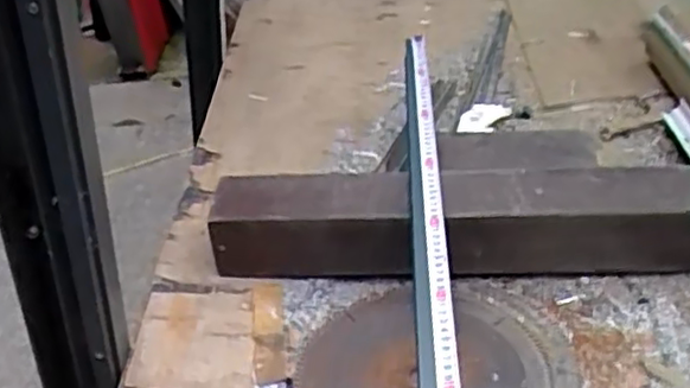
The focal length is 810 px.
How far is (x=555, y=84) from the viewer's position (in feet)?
3.848

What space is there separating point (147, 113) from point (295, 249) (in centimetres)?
171.8

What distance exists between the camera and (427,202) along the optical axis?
80.2 cm

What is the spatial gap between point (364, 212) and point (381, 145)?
0.855 ft

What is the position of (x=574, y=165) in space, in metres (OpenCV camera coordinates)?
(0.254, -0.032, 0.894)

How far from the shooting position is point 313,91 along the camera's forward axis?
1.205 m

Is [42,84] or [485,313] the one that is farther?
[485,313]

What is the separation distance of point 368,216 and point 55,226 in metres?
0.313

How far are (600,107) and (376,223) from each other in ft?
1.473

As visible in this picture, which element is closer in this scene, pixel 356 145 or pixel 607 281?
pixel 607 281

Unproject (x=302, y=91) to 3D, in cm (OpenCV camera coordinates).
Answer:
(-6.3, -15.3, 121.1)

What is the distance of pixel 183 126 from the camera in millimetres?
2440

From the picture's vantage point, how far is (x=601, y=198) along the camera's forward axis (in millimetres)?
831

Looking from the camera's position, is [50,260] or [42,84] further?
[50,260]

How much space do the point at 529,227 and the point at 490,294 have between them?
0.085 metres

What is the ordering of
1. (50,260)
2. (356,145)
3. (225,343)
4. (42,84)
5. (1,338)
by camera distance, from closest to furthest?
(42,84), (50,260), (225,343), (356,145), (1,338)

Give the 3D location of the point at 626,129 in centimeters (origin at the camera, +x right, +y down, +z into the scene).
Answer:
(37.1, -8.4, 106.3)

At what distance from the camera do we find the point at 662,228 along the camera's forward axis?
0.825 meters

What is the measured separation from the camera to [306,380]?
78.3 centimetres

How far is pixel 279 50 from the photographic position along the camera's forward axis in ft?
4.204

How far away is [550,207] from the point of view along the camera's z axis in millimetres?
826

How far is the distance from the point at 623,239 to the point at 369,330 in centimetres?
28.0

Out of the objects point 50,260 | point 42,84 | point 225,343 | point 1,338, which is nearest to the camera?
point 42,84
